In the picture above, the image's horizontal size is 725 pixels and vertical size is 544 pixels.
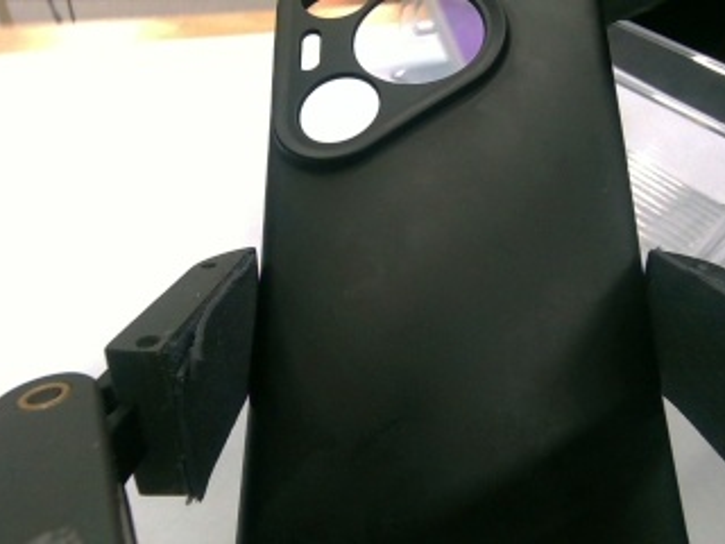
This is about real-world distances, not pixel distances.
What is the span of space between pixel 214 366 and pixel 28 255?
0.558ft

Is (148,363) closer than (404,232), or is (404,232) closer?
(148,363)

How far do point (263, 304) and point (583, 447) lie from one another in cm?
5.7

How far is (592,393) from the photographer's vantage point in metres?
0.07

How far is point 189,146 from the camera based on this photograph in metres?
0.27

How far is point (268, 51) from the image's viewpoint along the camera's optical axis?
0.37 m

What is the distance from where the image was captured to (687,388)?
73mm

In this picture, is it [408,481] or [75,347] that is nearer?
[408,481]

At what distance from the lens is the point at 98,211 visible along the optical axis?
0.22m

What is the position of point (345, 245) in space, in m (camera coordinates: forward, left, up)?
(0.086, 0.003, 0.005)

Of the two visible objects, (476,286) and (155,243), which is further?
(155,243)

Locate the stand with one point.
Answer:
[710,159]

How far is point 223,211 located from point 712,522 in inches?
8.96

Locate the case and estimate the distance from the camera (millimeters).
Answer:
(451, 329), 78 millimeters

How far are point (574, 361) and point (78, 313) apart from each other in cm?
17.6

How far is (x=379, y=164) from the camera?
0.09 metres

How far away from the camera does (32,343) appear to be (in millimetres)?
175

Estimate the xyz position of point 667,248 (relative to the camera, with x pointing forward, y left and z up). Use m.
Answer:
(0.255, -0.166, 0.013)

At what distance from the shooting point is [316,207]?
9.0cm
